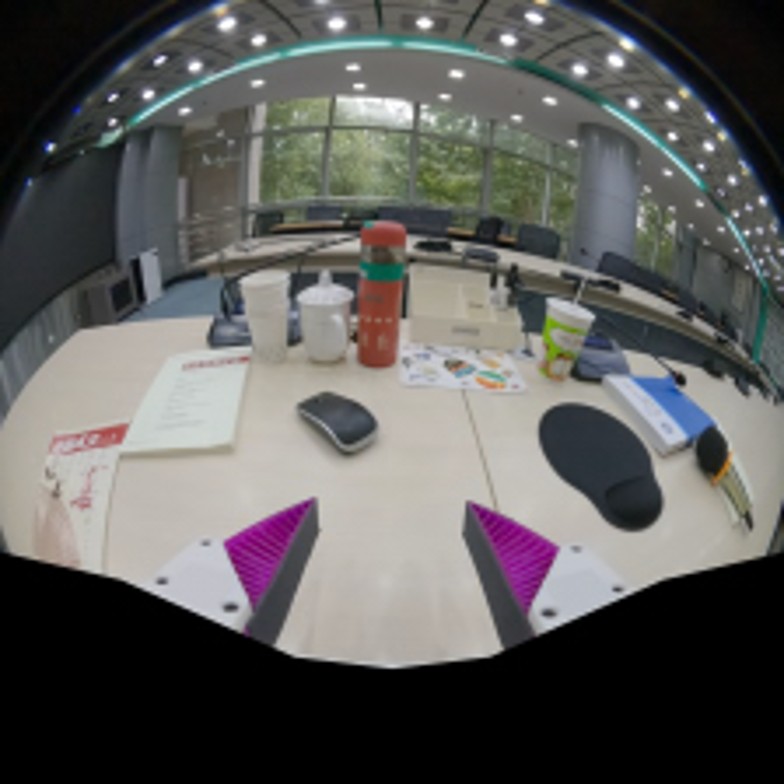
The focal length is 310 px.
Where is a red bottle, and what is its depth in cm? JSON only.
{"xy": [383, 267], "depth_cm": 40.0}
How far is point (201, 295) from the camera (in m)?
3.243
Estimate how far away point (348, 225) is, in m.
2.385
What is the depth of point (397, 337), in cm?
47.5
